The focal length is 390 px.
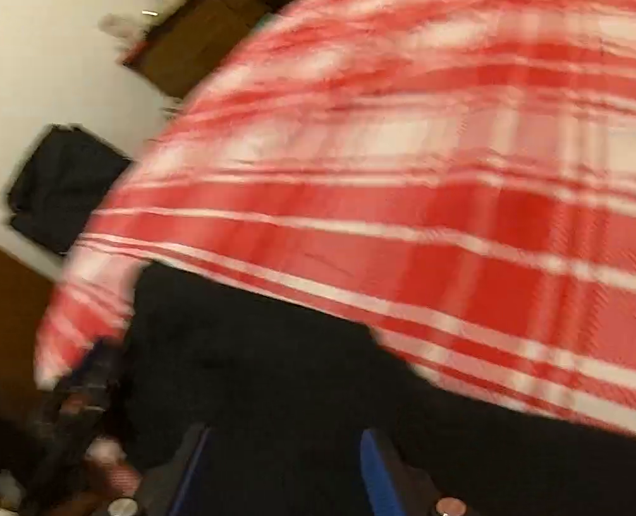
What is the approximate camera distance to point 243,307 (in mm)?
219

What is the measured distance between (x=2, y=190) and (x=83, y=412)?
1837mm

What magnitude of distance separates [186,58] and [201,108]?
54.42 inches

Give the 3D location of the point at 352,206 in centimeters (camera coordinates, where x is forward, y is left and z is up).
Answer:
(22.4, -2.0, 3.0)

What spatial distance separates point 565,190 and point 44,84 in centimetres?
215.9

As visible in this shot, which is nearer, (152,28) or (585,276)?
(585,276)

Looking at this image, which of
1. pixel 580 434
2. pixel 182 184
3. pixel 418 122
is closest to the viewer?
pixel 580 434

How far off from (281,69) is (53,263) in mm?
1733

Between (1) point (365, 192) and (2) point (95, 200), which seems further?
(2) point (95, 200)

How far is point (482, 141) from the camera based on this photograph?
0.654 ft

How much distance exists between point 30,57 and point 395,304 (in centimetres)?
218.7

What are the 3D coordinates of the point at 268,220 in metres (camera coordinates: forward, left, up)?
(0.264, 0.033, 0.026)

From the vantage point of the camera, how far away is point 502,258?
0.151 m

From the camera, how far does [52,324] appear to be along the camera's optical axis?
1.373 feet

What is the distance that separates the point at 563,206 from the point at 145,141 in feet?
6.991

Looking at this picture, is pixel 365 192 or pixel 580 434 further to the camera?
pixel 365 192

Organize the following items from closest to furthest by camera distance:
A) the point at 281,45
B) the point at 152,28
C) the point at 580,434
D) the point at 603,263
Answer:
the point at 580,434, the point at 603,263, the point at 281,45, the point at 152,28

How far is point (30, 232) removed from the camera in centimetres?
148.5

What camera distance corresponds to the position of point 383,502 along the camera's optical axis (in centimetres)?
8.1

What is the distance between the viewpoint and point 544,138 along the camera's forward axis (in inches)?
6.91

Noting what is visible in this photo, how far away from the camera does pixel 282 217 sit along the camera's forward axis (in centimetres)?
25.6

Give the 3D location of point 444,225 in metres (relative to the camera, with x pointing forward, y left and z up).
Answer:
(0.177, -0.059, 0.017)

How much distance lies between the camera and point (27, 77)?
4.606 ft
